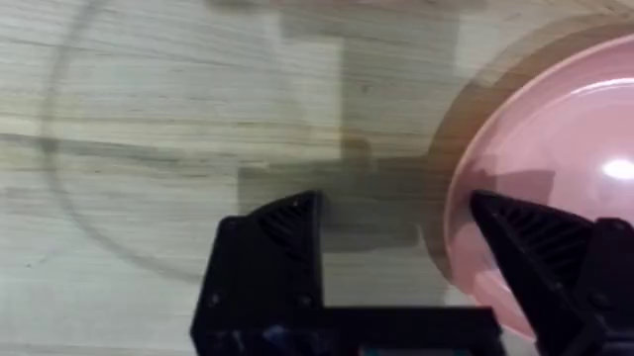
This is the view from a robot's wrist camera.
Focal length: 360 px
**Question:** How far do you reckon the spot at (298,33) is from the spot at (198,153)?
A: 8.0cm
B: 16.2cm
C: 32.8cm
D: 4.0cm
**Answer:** A

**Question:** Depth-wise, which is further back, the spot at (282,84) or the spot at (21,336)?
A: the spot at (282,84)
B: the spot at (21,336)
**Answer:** B

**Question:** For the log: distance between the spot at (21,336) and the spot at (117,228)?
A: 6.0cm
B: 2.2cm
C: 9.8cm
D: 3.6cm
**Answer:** C

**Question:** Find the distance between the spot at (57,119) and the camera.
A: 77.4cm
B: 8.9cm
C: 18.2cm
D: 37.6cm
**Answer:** C

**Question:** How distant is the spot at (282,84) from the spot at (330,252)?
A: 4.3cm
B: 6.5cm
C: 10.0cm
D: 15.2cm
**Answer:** C

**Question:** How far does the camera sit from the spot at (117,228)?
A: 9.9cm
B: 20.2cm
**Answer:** B

